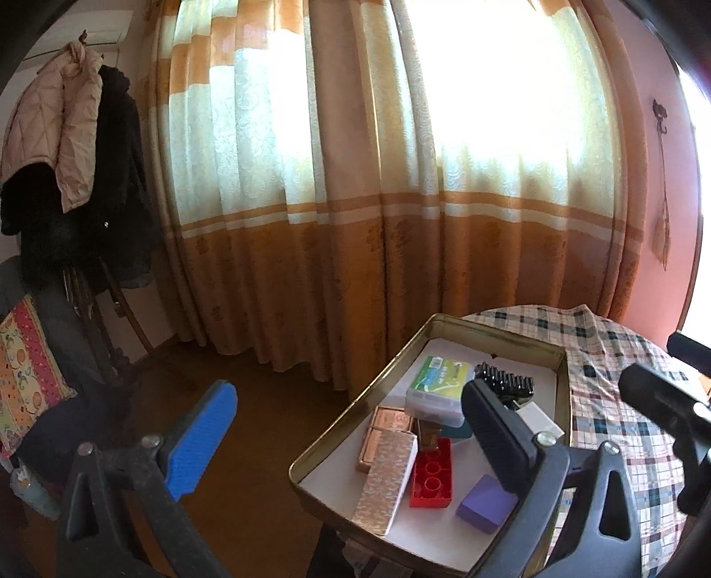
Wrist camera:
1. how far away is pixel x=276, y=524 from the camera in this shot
Close to 61.9 cm.
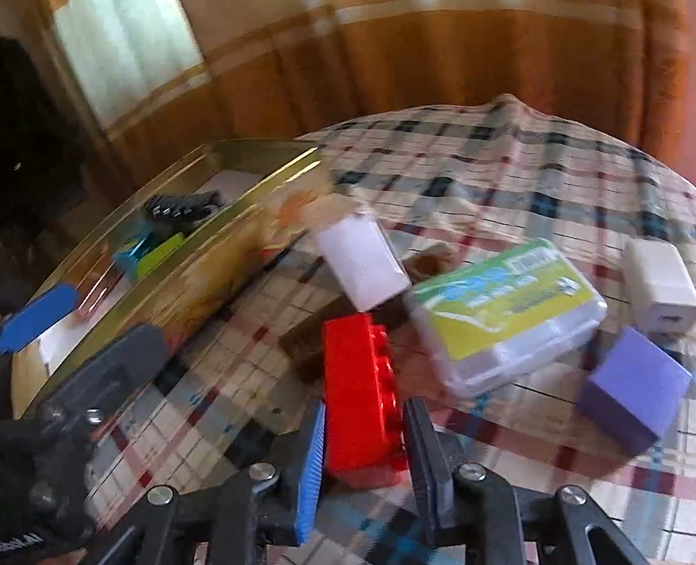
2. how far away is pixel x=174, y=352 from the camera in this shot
Close to 19.2 cm.
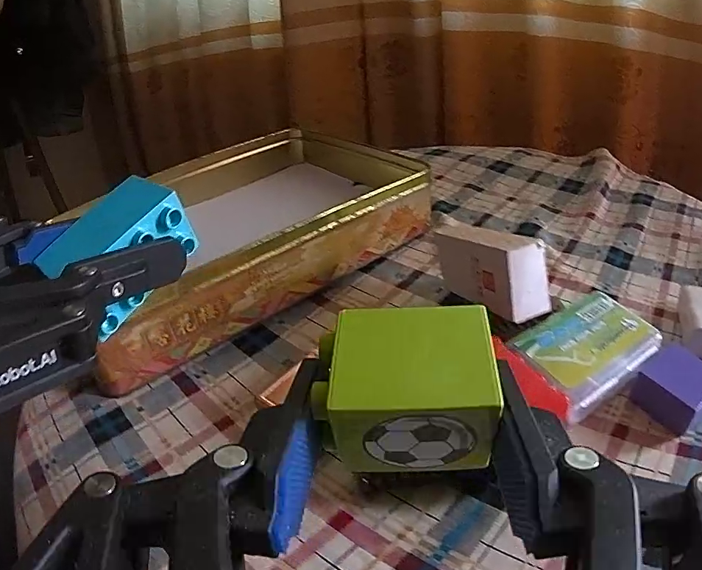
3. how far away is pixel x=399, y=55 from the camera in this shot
Close to 77.7 cm.
